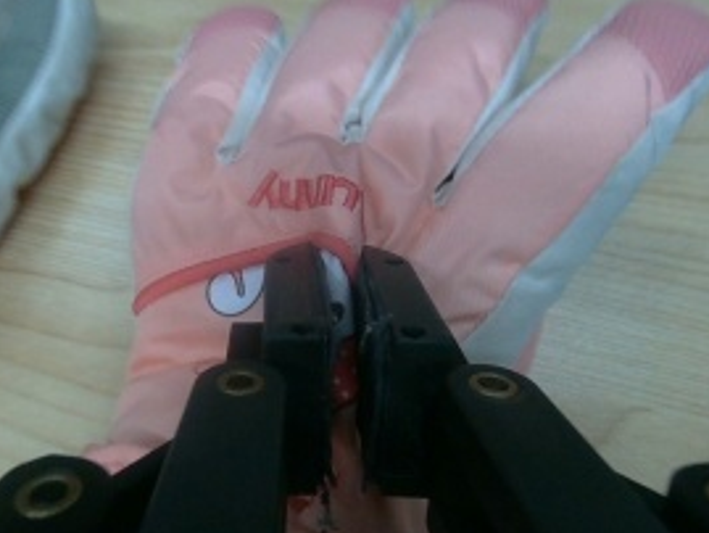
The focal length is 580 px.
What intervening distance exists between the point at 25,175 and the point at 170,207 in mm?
42

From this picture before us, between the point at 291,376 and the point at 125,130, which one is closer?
the point at 291,376

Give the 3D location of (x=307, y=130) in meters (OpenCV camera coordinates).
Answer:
(-0.013, -0.037, 0.157)

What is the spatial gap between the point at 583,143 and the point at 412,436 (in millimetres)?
75

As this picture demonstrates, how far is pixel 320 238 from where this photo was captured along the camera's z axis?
0.135m

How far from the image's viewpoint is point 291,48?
6.69 inches

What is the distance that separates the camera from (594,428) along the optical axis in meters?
0.150

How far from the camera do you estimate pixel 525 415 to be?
0.069 m

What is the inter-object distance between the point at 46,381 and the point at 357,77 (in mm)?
117

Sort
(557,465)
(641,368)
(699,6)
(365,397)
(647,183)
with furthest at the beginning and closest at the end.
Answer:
(699,6) > (647,183) > (641,368) > (365,397) > (557,465)

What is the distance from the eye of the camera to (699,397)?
0.156 m

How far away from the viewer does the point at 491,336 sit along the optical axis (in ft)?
0.406

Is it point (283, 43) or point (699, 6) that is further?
point (699, 6)

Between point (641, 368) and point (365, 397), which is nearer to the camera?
point (365, 397)

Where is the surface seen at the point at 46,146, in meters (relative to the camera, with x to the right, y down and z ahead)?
(-0.087, -0.034, 0.152)

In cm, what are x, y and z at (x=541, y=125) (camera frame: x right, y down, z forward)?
(3.9, -3.0, 12.9)

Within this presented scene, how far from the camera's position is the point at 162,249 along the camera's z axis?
14.4cm

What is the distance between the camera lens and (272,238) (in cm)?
13.8

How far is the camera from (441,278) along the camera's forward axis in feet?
0.408

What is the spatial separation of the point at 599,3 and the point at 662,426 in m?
0.140

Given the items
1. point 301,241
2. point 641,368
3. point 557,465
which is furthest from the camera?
point 641,368

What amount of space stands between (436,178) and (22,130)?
0.109 meters

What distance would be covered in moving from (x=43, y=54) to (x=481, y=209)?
4.75 inches
